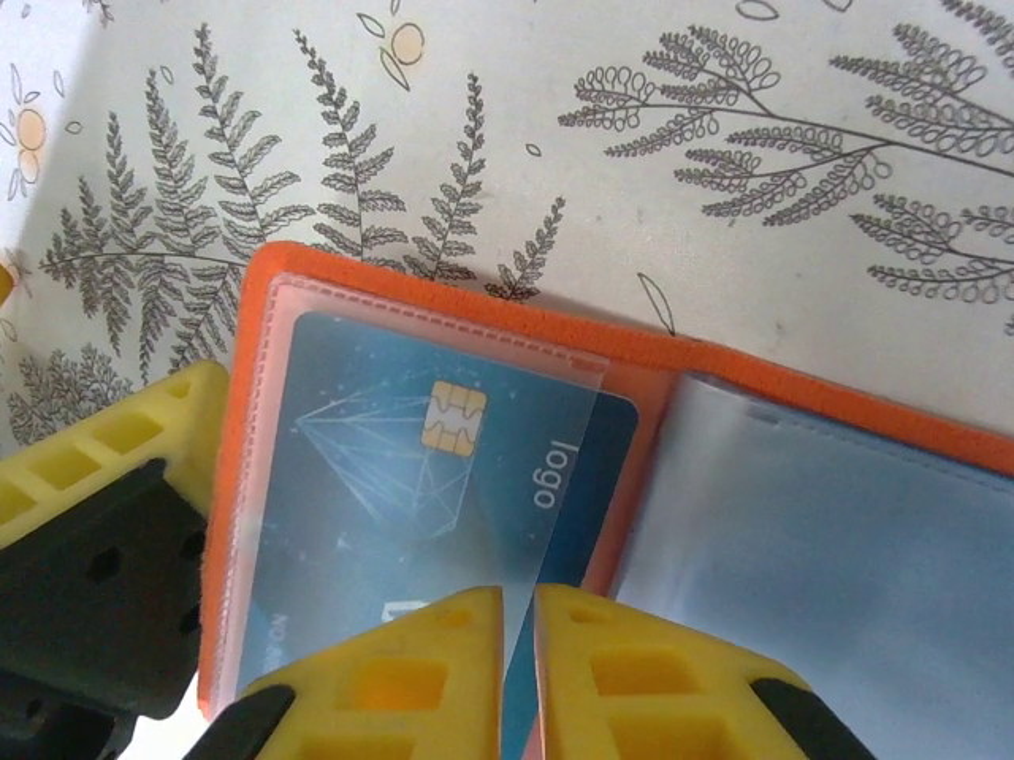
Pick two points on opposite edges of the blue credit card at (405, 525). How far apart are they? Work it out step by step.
True size ~ 4.8 cm
Edges: (267, 498), (545, 553)
Size in pixels = sqrt((545 - 267)**2 + (553 - 498)**2) = 283 px
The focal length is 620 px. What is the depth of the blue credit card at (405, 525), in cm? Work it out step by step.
Distance = focal length * true size / size in pixels = 620 * 4.8 / 283 = 10.5 cm
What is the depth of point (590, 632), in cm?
7.4
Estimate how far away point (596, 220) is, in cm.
10.5
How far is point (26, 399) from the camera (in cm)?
19.1
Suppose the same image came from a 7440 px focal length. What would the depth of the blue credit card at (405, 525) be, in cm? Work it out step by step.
Distance = focal length * true size / size in pixels = 7440 * 4.8 / 283 = 126.2 cm
